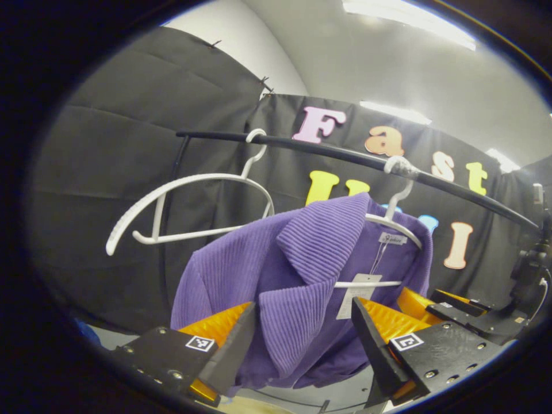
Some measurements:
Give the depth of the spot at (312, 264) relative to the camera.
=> roughly 14.6 cm
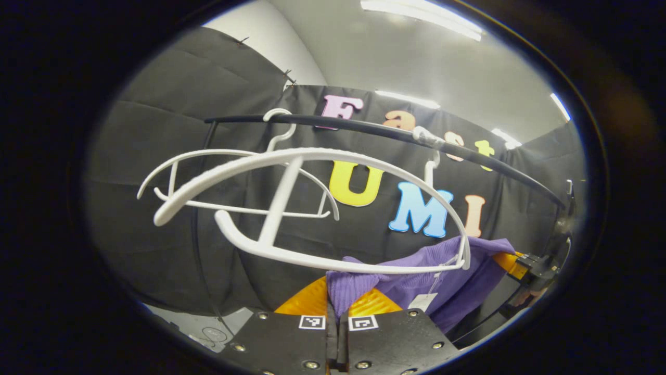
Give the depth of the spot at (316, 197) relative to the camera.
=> roughly 93.8 cm
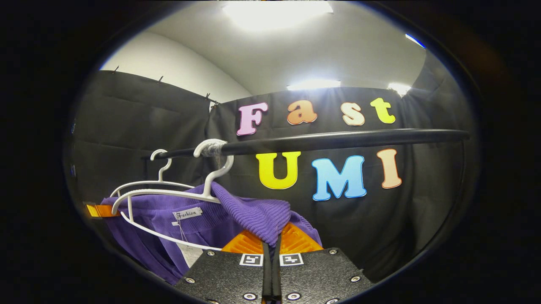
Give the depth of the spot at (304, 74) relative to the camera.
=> roughly 223.1 cm
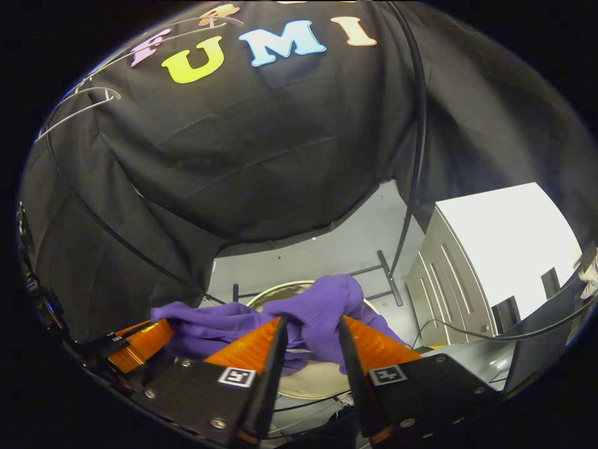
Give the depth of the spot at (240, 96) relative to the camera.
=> roughly 71.4 cm
